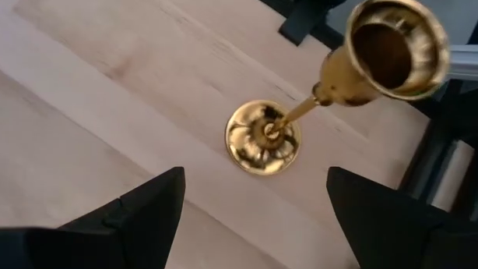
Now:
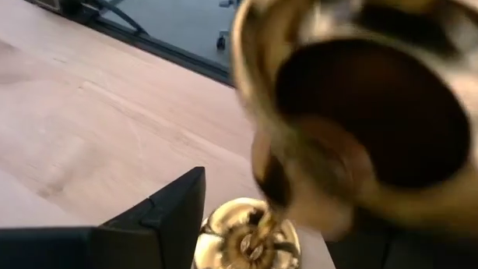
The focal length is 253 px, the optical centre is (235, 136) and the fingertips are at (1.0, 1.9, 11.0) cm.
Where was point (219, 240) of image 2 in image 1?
[246, 129]
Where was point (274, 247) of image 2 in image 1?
[284, 137]
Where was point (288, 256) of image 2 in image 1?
[290, 147]
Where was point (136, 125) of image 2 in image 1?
[181, 28]
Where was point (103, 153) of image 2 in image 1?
[155, 50]
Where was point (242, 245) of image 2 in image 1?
[265, 130]
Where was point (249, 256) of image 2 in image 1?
[269, 136]
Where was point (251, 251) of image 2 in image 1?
[271, 134]
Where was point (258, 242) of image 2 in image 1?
[277, 129]
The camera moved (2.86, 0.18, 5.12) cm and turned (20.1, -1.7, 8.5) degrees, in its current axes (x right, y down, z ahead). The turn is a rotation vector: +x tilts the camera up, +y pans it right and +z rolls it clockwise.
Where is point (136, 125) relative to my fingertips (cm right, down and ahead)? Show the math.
In image 1: (181, 28)
Lens distortion: small
Corrected for the turn = (181, 28) rotated by (-20.1, 1.7, -8.5) degrees = (185, 130)
Disparity in x = 185 − 136 = 49 px
Pixels from centre = 185 − 235 = -50 px
Depth = (focal length × move right − pixels from centre × move ahead) ÷ disparity = (253 × 2.86 − (-50) × 5.12) ÷ 49 = (723.58 − (-256)) ÷ 49 = 979.58 ÷ 49 = 20.0 cm
Right of the camera = (x − centre x) × depth ÷ focal length = (136 − 235) × 20.0 ÷ 253 = -7.8 cm
Down from the camera = (y − centre y) × depth ÷ focal length = (125 − 136) × 20.0 ÷ 253 = -0.9 cm
From the fingertips = (right, down, depth) − fingertips = (-7.8, -0.9, 20.0) − (1.0, 1.9, 11.0) = (-8.8, -2.8, 9.0) cm
If I closed now, would that point be between the fingertips? no
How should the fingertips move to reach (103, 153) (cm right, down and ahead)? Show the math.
In image 1: (155, 50)
Lens distortion: small
Corrected for the turn = (155, 50) rotated by (-20.1, 1.7, -8.5) degrees = (162, 153)
Disparity in x = 162 − 103 = 59 px
Pixels from centre = 162 − 235 = -73 px
Depth = (focal length × move right − pixels from centre × move ahead) ÷ disparity = (253 × 2.86 − (-73) × 5.12) ÷ 59 = (723.58 − (-373.76)) ÷ 59 = 1097.34 ÷ 59 = 18.6 cm
Right of the camera = (x − centre x) × depth ÷ focal length = (103 − 235) × 18.6 ÷ 253 = -9.7 cm
Down from the camera = (y − centre y) × depth ÷ focal length = (153 − 136) × 18.6 ÷ 253 = 1.2 cm
From the fingertips = (right, down, depth) − fingertips = (-9.7, 1.2, 18.6) − (1.0, 1.9, 11.0) = (-10.7, -0.7, 7.6) cm
If I closed now, would that point be between the fingertips? no
